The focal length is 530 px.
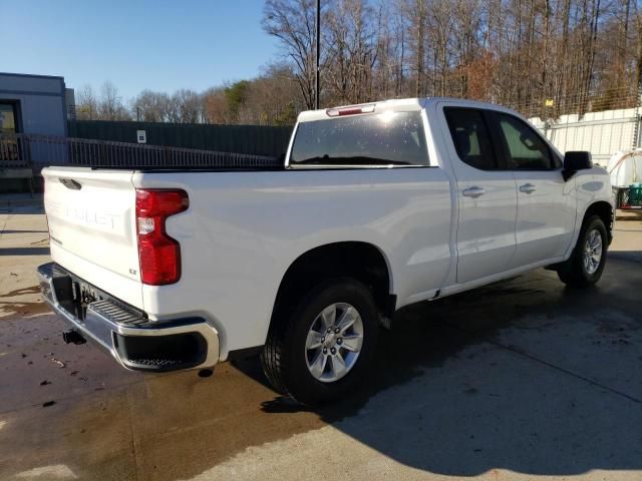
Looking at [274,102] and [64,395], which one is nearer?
[64,395]

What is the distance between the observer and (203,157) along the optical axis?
2309cm

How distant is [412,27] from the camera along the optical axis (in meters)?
36.4

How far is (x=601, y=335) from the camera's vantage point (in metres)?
4.62

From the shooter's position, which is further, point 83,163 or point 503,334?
point 83,163

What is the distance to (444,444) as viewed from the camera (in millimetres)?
2990

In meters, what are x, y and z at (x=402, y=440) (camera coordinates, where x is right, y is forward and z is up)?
(0.47, 3.04, -1.14)

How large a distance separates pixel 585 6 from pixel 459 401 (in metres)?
31.5

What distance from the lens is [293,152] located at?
521 cm

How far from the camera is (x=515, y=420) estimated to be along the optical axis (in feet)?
10.6

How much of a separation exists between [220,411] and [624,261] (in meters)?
6.63

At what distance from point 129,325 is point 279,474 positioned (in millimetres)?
1083

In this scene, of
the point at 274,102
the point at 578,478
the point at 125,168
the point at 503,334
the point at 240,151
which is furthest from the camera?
the point at 274,102

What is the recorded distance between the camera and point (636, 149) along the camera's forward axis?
40.3 feet

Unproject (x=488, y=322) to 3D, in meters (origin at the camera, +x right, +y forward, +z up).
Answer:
(1.57, 5.01, -0.77)

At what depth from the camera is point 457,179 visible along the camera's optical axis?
3.96 meters

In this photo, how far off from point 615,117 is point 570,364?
13.2m

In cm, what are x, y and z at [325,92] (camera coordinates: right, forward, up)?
(33, 3875, 1078)

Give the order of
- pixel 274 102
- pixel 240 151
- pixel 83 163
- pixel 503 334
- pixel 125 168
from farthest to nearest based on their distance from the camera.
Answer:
pixel 274 102
pixel 240 151
pixel 83 163
pixel 503 334
pixel 125 168

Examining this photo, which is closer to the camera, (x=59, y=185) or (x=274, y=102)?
(x=59, y=185)

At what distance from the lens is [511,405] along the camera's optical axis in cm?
341

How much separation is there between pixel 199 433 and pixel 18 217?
10.9 m

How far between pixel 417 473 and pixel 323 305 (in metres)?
1.06
